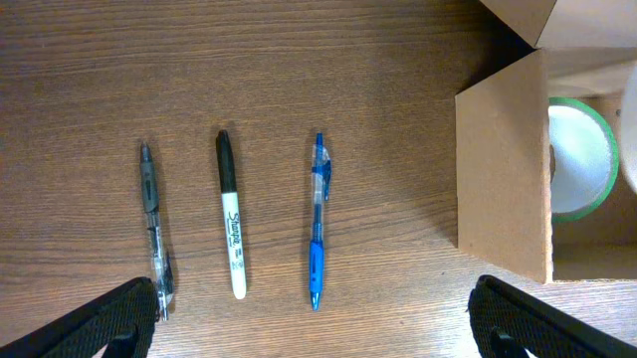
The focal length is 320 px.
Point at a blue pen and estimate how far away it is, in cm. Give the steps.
Pixel: (321, 163)
Edge pixels: (317, 309), (322, 140)
Apparent size = √((322 - 317)² + (309 - 140)²) = 169 px
Physical size ≈ 13.9 cm
Depth = focal length × physical size / apparent size = 320 × 13.9 / 169 = 26.3 cm
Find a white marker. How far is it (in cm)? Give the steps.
Pixel: (224, 150)
Edge pixels: (222, 130), (240, 298)
Apparent size = √((240 - 222)² + (298 - 130)²) = 169 px
Physical size ≈ 13.7 cm
Depth = focal length × physical size / apparent size = 320 × 13.7 / 169 = 25.9 cm
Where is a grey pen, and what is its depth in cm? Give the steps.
Pixel: (160, 260)
Edge pixels: (143, 143), (168, 311)
Apparent size = √((168 - 143)² + (311 - 143)²) = 170 px
Physical size ≈ 13.8 cm
Depth = focal length × physical size / apparent size = 320 × 13.8 / 170 = 26.0 cm
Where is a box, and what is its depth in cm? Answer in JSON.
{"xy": [582, 30], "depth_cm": 18.0}
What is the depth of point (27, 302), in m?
0.258
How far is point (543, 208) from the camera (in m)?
0.177
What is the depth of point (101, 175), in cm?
26.3
